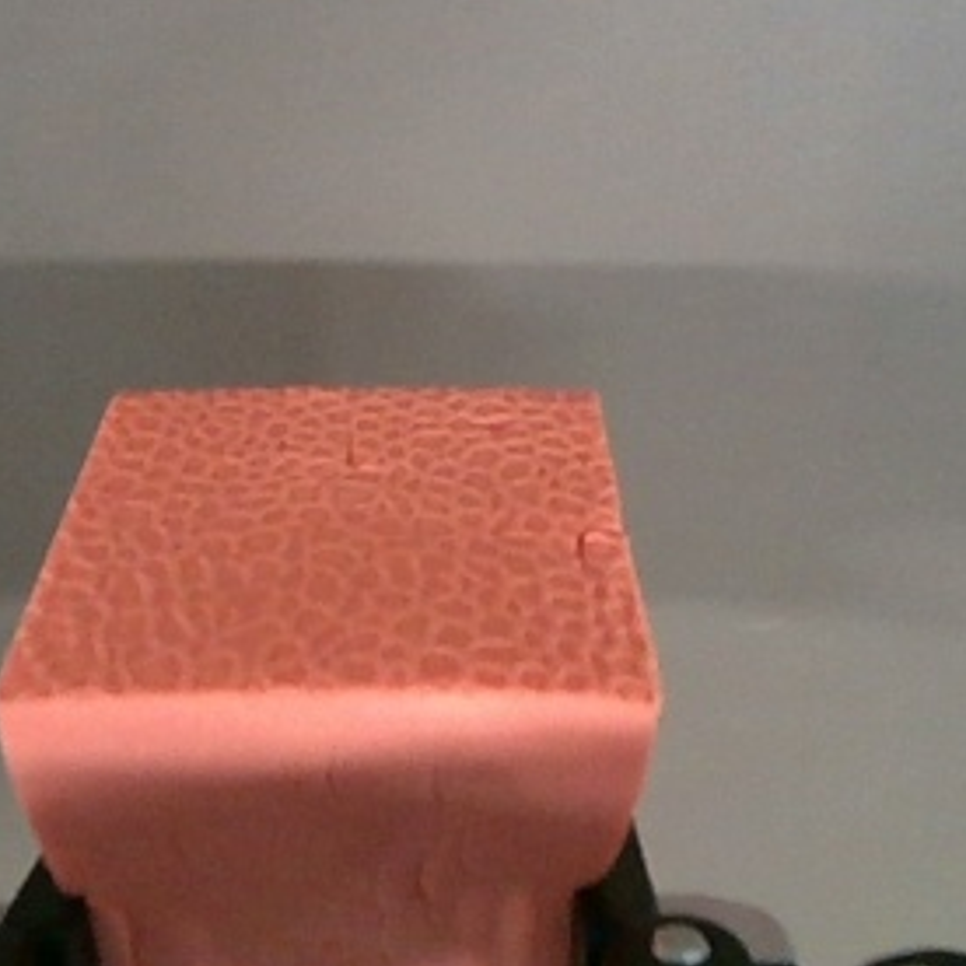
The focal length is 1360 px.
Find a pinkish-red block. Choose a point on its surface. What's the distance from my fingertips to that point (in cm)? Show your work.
Where the fingertips would meet: at (353, 824), depth ≈ 16.4 cm
Pinkish-red block: at (330, 694), depth ≈ 11.8 cm
Ahead = object depth - fingertip depth = 11.8 - 16.4 = -4.6 cm
Right of the fingertips ≈ 0.1 cm
Down from the fingertips ≈ -2.8 cm
Total distance = √(ahead² + right² + down²) = √((-4.6)² + 0.1² + (-2.8)²) = 5.4 cm
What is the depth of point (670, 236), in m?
0.22
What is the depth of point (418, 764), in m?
0.12
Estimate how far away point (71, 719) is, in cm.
11.7
